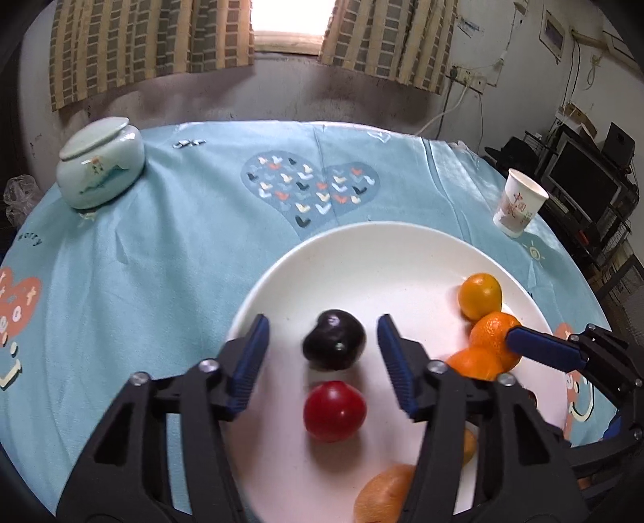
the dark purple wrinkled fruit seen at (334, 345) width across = 2.9 centimetres
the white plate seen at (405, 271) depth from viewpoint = 19.2 centimetres
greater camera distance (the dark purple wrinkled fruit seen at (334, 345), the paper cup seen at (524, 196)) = the paper cup
